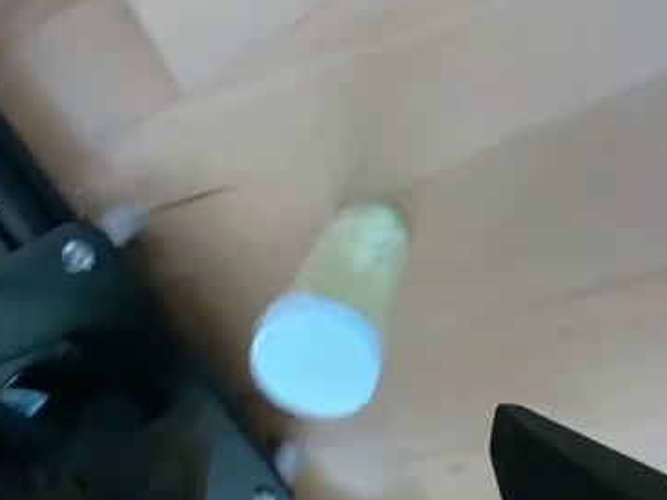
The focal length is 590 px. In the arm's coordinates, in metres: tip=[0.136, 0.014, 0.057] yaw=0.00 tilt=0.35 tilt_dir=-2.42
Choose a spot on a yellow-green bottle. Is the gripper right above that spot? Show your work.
Yellow-green bottle: at (332, 314)
Spot straight below the gripper: (369, 381)
Offset right in the picture ≈ -0.008 m
Offset up in the picture ≈ 0.013 m
Picture right, in the arm's axes = (cos(yaw), sin(yaw)) = (cos(0.00), sin(0.00)) = (1.000, 0.000)
Picture up, in the arm's axes = (-sin(yaw), cos(yaw)) = (0.000, 1.000)
Move = offset right × picture right + offset up × picture up = -0.008 × (1.000, 0.000) + 0.013 × (0.000, 1.000) = (-0.008, 0.013) m
Target = tip + move = (0.136, 0.014) + (-0.008, 0.013) = (0.128, 0.027) m
Distance to move = √((-0.008)² + 0.013²) = 0.015 m
Lined up (within 0.02 m)? 0.015 < 0.02, so yes
